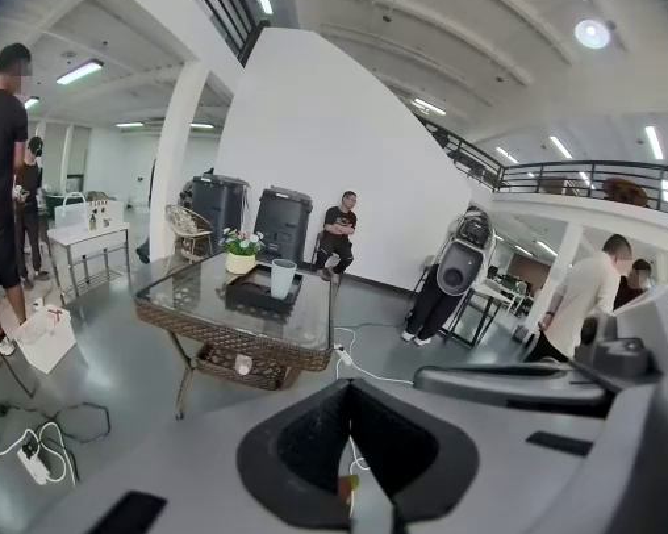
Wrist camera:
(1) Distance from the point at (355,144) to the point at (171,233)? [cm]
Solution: About 269 cm
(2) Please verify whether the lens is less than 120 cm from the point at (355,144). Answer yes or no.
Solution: No
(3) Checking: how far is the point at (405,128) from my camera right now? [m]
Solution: About 2.55 m
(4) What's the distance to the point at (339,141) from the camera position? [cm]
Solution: About 258 cm
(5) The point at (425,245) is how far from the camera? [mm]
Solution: About 3041 mm
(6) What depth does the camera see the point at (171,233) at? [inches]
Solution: About 82 in
